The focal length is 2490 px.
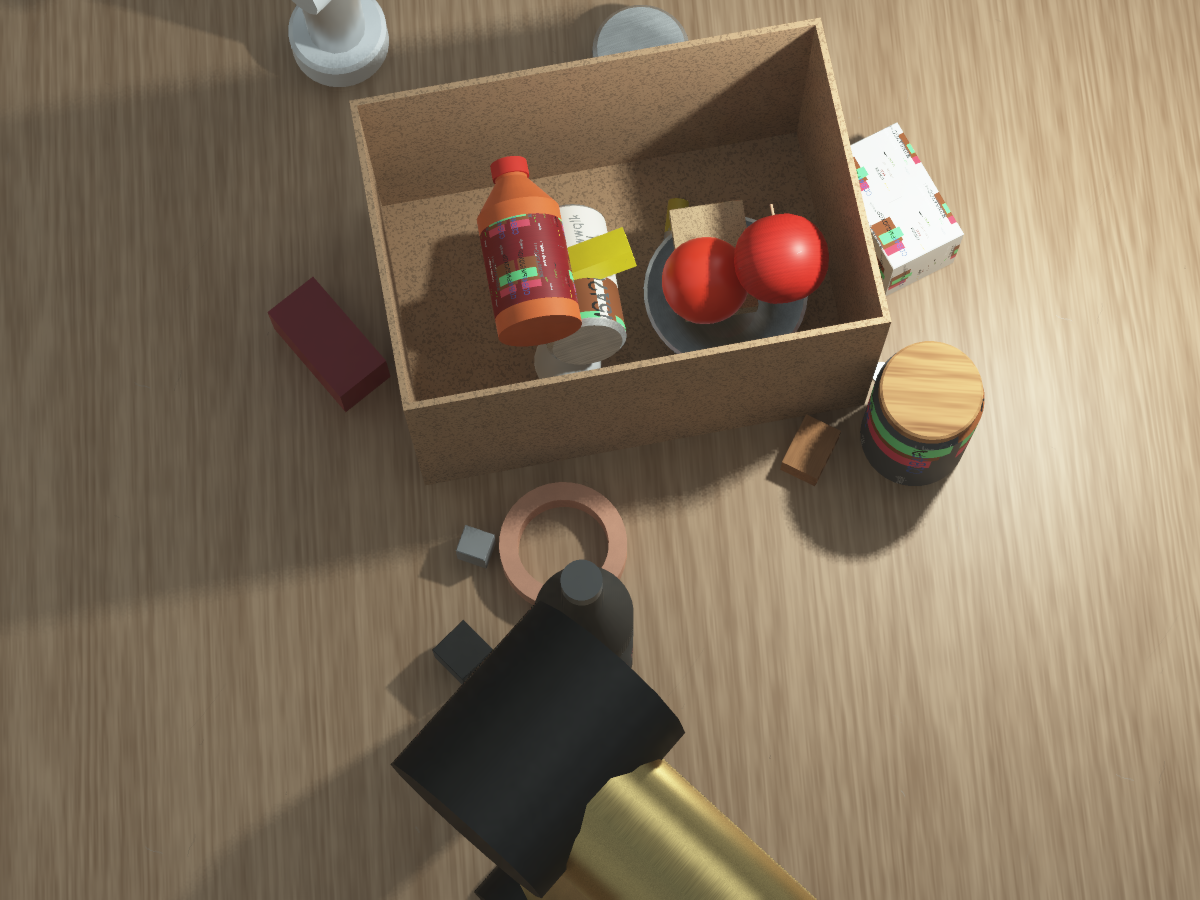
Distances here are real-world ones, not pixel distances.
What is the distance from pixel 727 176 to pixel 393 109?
33.9 cm

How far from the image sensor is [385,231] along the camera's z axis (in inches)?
84.06

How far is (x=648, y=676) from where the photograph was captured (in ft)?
6.771

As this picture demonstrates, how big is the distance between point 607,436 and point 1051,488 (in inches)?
14.92

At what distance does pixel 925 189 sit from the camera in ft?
6.902

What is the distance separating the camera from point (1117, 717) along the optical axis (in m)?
2.052

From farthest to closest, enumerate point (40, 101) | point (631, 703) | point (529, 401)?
point (40, 101) → point (529, 401) → point (631, 703)

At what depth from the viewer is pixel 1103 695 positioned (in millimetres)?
2057

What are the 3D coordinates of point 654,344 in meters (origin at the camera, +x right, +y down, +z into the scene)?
(0.047, -0.090, 2.139)

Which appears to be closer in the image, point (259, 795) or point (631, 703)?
point (631, 703)

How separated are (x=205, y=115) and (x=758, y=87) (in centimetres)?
49.6

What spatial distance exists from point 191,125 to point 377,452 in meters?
0.346

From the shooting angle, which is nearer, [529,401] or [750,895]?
[750,895]

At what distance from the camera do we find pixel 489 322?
2146 mm

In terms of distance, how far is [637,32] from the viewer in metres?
2.184

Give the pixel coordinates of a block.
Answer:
(329,344)

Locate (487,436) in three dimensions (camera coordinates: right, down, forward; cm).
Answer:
(-9.0, -1.1, 200.6)

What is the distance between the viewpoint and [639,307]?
7.049 ft
